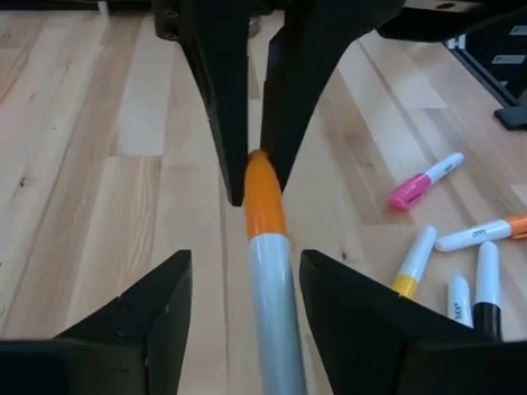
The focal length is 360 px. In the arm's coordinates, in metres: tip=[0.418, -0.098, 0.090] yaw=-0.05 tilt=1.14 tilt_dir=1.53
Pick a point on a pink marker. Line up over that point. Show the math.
Pink marker: pixel (407, 195)
Spot straight below the gripper: (250, 268)
Error right in the picture: about 0.121 m
Error up in the picture: about 0.120 m
Picture right, in the arm's axes = (cos(yaw), sin(yaw)) = (cos(-0.05), sin(-0.05)) = (0.999, -0.050)
Picture up, in the arm's axes = (-sin(yaw), cos(yaw)) = (0.050, 0.999)
Move = error right * picture right + error up * picture up = 0.121 * (0.999, -0.050) + 0.120 * (0.050, 0.999) = (0.127, 0.114) m
Target = tip + move = (0.418, -0.098) + (0.127, 0.114) = (0.545, 0.016) m
Distance to move = sqrt(0.127^2 + 0.114^2) = 0.171 m
Lined up before moving (within 0.02 m)? 0.171 >= 0.02, so no
